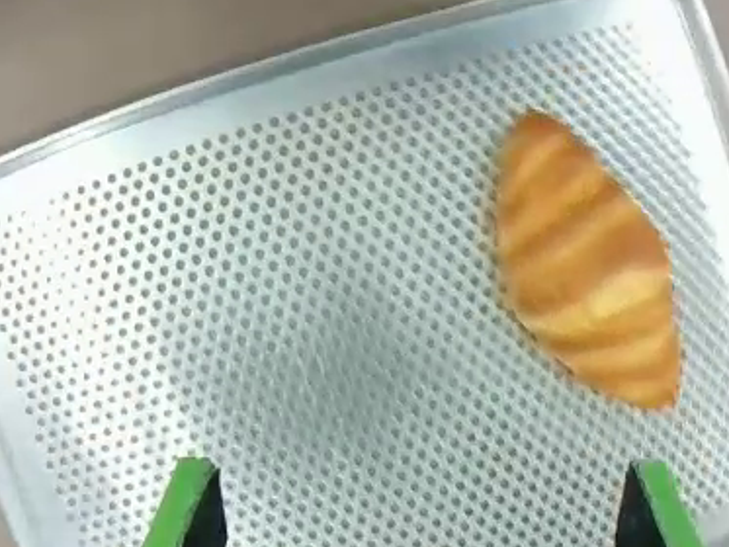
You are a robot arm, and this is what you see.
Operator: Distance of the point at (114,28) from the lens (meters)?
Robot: Roughly 0.317 meters.
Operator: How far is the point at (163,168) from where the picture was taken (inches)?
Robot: Roughly 12.5 inches.
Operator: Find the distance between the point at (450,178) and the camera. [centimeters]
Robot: Roughly 32.0 centimeters.
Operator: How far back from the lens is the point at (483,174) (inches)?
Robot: Roughly 12.6 inches.
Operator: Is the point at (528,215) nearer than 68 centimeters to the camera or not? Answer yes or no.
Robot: Yes.
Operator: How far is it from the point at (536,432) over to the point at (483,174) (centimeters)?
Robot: Roughly 12.4 centimeters.
